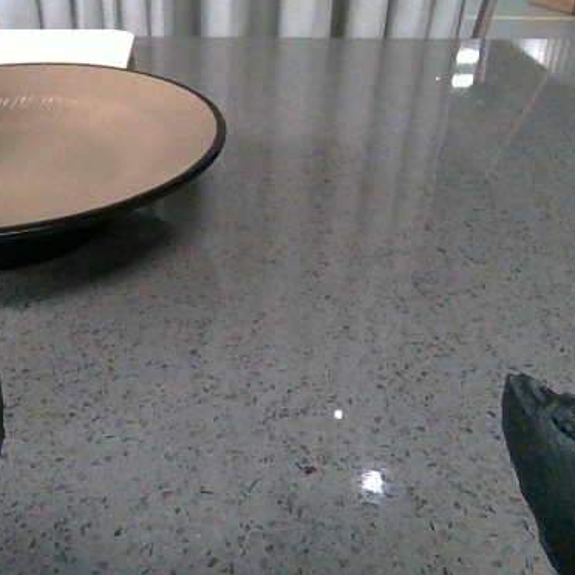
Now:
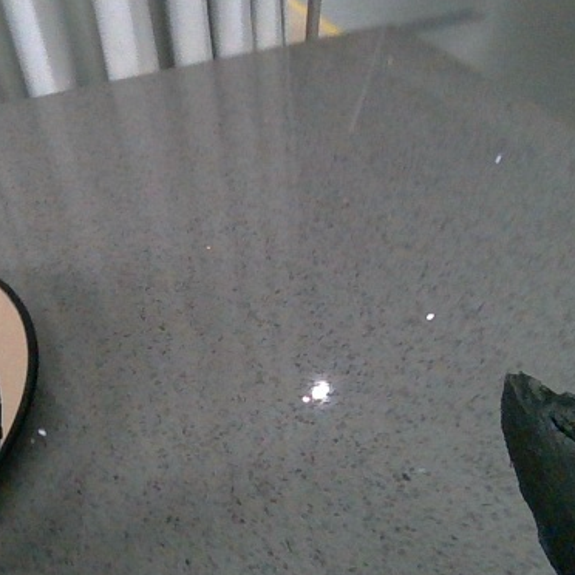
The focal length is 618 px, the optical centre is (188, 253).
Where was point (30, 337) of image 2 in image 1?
[215, 123]
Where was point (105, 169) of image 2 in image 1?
[272, 87]
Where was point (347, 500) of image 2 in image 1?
[515, 324]
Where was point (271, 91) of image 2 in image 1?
[440, 67]
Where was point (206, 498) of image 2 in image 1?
[362, 295]
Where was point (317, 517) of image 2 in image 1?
[482, 329]
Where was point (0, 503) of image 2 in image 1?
[153, 260]
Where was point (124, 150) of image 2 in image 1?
[290, 80]
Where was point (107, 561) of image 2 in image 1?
[257, 315]
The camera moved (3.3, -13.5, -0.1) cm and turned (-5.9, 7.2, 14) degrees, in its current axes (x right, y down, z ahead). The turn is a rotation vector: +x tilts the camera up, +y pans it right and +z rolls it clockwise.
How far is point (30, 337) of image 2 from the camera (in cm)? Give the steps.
In image 1: (215, 123)
Lens distortion: small
With the camera's turn undone = (215, 123) rotated by (5.9, -7.2, -14) degrees = (96, 61)
Parallax in y = 61 - 337 = -276 px
Pixels from centre = 61 - 253 = -192 px
Depth = (focal length * move down - pixels from centre * move ahead) / parallax = (618 * (-13.5) - (-192) * (-0.1)) / (-276) = (-8343 - 19.2) / (-276) = -8362.2 / (-276) = 30.3 cm
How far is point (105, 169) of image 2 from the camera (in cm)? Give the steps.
In image 1: (272, 87)
Lens distortion: small
With the camera's turn undone = (272, 87) rotated by (5.9, -7.2, -14) degrees = (144, 12)
Parallax in y = 12 - 169 = -157 px
Pixels from centre = 12 - 253 = -241 px
Depth = (focal length * move down - pixels from centre * move ahead) / parallax = (618 * (-13.5) - (-241) * (-0.1)) / (-157) = (-8343 - 24.1) / (-157) = -8367.1 / (-157) = 53.3 cm
